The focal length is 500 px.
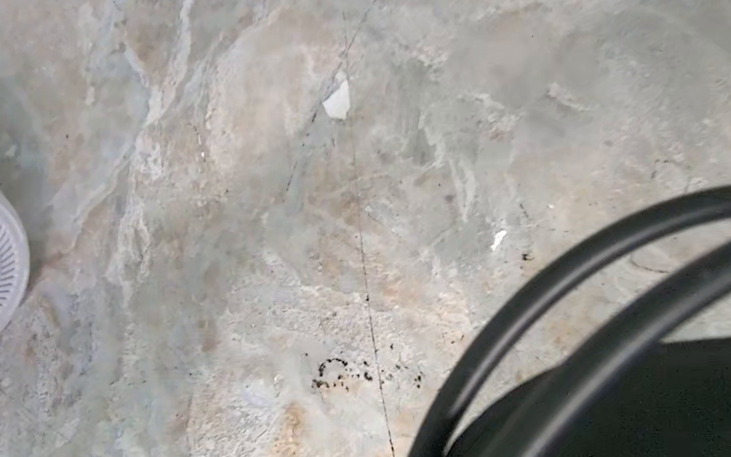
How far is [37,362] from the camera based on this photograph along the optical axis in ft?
0.909

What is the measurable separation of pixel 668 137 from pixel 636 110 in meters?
0.021

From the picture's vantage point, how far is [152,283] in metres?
0.279

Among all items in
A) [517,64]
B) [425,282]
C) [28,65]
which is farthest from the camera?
[28,65]

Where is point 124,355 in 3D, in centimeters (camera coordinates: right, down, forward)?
(-12.9, 6.5, 27.2)

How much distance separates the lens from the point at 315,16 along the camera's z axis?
0.304 m

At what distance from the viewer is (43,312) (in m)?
0.283

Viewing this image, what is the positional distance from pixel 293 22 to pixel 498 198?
0.150m

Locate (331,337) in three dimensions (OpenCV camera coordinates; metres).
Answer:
(-0.017, 0.055, 0.260)

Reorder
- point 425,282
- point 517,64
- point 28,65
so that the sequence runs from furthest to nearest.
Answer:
point 28,65 → point 517,64 → point 425,282

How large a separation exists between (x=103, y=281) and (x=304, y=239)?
0.113 metres

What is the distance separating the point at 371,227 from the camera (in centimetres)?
27.1

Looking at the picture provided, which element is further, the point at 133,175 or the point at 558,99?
the point at 133,175

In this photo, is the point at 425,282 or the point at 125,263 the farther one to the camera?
the point at 125,263

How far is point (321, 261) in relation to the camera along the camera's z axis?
270 mm

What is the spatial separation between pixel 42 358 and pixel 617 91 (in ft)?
1.108

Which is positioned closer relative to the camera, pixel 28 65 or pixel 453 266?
pixel 453 266

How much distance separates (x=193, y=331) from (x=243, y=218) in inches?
2.47

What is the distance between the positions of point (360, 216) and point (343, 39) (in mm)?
96

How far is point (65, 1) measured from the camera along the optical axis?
1.075 feet

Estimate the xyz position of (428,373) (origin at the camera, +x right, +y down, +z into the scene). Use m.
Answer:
(0.033, 0.070, 0.249)

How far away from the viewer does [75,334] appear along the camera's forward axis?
27.8cm

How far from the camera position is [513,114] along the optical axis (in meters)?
0.276
